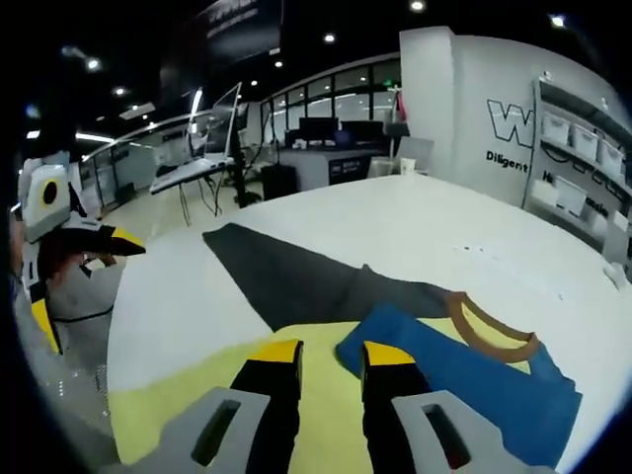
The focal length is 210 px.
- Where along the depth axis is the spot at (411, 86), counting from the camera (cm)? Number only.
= 181.6
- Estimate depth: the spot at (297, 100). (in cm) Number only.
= 452.4
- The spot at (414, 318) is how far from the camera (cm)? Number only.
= 20.4
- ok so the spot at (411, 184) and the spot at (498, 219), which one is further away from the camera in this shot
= spot at (411, 184)
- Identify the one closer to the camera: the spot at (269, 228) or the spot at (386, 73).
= spot at (269, 228)
